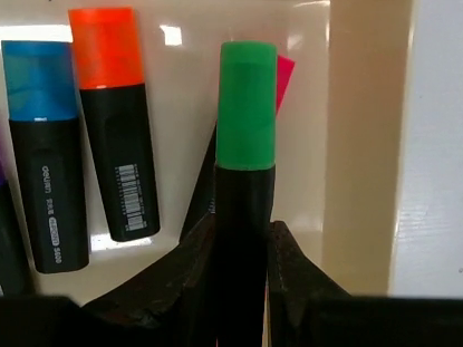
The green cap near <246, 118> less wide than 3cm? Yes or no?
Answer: Yes
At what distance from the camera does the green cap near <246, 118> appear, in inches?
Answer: 4in
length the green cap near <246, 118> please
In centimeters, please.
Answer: 3cm
